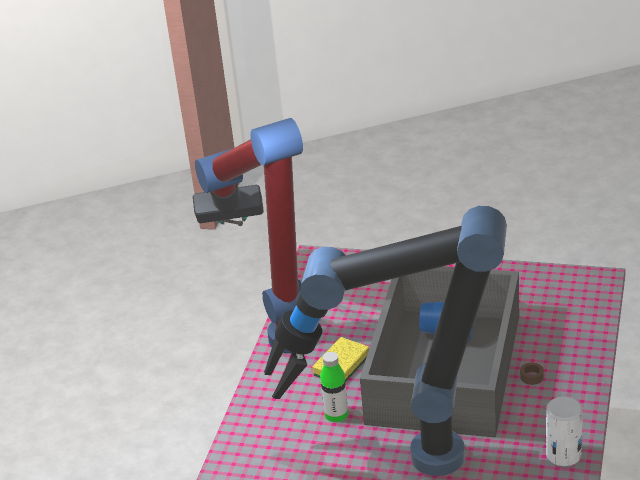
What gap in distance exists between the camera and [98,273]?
4.620m

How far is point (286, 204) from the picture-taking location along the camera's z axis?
2.795m

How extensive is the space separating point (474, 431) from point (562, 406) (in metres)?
0.205

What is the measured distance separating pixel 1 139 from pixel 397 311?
7.335 feet

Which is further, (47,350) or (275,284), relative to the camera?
(47,350)

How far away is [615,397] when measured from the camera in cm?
392.5

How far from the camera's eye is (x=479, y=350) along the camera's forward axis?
2979 mm

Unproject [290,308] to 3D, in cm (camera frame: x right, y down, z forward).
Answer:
(-6.1, 14.2, 297.5)

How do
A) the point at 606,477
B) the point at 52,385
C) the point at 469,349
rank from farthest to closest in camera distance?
1. the point at 52,385
2. the point at 606,477
3. the point at 469,349

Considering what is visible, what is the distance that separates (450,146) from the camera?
5075 mm

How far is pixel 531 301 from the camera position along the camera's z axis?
3.104 m

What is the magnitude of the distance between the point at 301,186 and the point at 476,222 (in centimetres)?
257.3

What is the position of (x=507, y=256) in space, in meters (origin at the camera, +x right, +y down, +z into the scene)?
(0.589, 0.052, 4.505)

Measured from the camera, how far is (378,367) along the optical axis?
2862 mm

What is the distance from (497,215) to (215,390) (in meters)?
1.838

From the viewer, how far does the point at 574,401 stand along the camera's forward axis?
265.0 centimetres

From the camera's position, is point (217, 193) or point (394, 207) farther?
point (394, 207)
